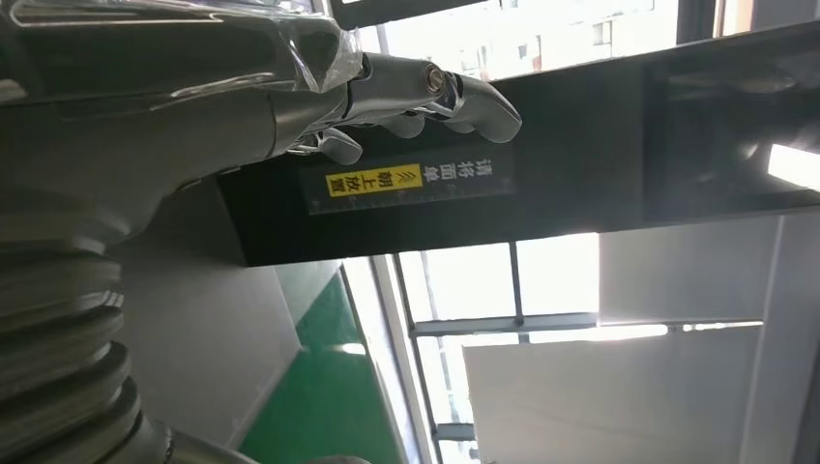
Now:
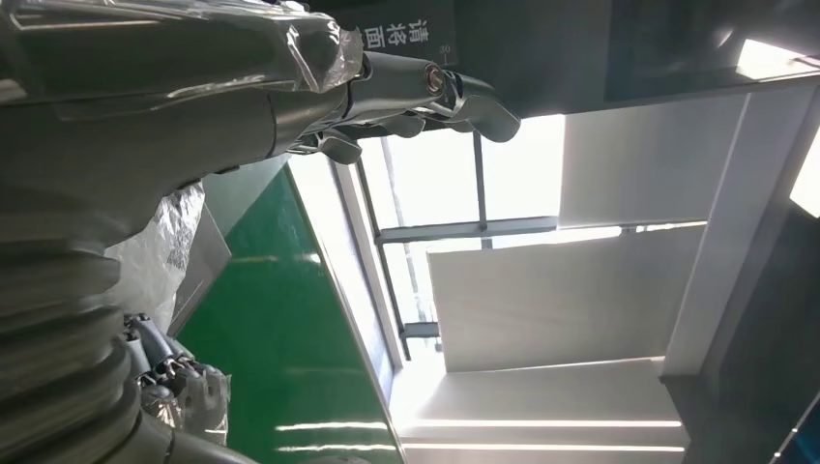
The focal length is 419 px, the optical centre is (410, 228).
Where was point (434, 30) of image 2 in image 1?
[496, 169]
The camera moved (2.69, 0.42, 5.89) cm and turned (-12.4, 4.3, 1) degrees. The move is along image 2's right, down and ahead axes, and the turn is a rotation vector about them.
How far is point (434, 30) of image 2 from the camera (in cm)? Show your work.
Match in image 1: (496, 169)
Lens distortion: small
Corrected for the turn = (496, 169) rotated by (12.4, -4.3, -1) degrees = (466, 72)
Disparity in y = 72 - 30 = 42 px
Pixels from centre = 72 - 228 = -156 px
Depth = (focal length * move down - pixels from centre * move ahead) / disparity = (419 * 0.42 - (-156) * 5.89) / 42 = (175.98 - (-918.84)) / 42 = 1094.82 / 42 = 26.1 cm
